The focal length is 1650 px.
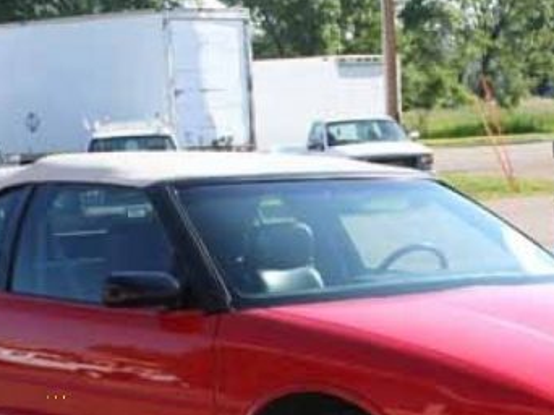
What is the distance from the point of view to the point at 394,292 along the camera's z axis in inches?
232

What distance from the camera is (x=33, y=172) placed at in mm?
7050

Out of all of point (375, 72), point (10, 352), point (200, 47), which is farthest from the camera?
point (375, 72)

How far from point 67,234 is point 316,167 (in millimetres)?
1040

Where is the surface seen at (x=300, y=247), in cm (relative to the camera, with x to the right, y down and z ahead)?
(9, 15, 616)

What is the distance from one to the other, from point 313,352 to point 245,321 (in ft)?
1.30

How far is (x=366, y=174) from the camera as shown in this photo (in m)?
6.72

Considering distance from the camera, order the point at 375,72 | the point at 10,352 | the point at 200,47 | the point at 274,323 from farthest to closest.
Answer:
the point at 375,72
the point at 200,47
the point at 10,352
the point at 274,323

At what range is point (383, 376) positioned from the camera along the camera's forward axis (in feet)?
16.7

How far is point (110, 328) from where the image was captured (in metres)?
6.12

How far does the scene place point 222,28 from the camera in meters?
28.7

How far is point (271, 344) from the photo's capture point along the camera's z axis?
5473mm

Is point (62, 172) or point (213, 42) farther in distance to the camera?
point (213, 42)

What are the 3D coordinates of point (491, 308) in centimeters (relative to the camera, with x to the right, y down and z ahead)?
(73, 34, 561)

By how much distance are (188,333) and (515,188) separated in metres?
28.2

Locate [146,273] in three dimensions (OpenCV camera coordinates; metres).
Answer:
(-0.46, 0.23, 5.90)

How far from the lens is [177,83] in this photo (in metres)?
27.9

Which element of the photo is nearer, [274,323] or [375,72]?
[274,323]

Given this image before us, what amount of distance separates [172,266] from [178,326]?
0.99ft

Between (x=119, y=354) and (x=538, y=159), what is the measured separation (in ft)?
146

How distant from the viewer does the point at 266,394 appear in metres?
5.44

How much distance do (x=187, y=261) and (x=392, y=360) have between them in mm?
1136
